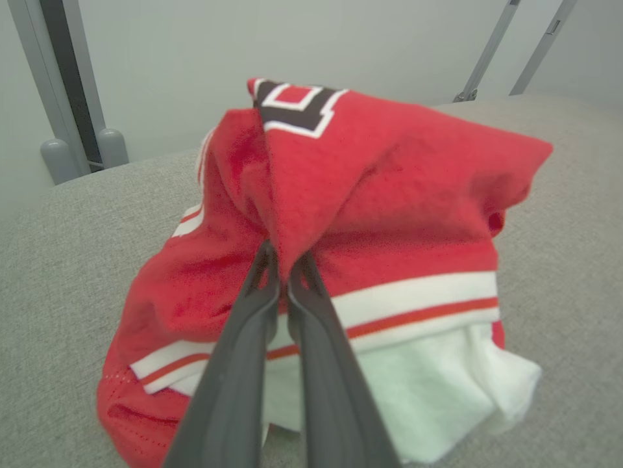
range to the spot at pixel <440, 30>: 29.8 inches.
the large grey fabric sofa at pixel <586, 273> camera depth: 8.7 inches.
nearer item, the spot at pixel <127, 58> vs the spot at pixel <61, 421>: The spot at pixel <61, 421>.
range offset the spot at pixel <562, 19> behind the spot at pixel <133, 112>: 12.2 inches.
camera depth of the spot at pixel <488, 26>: 33.4 inches.
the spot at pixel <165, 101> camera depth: 19.6 inches.
